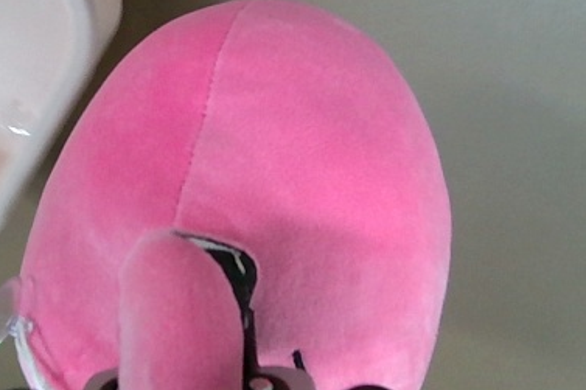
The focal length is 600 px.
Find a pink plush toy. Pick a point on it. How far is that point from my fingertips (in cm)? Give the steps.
Where the fingertips would meet: pixel (208, 339), depth ~ 16.4 cm
Pink plush toy: pixel (260, 129), depth ~ 17.6 cm
Forward = object depth - fingertip depth = 17.6 - 16.4 = 1.2 cm
Right of the fingertips ~ 1.5 cm
Down from the fingertips ~ -5.7 cm
Distance = sqrt(forward**2 + right**2 + down**2) = sqrt(1.2**2 + 1.5**2 + (-5.7)**2) = 6.0 cm
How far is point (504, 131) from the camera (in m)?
0.469
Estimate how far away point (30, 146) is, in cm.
36.2
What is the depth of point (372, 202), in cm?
18.0
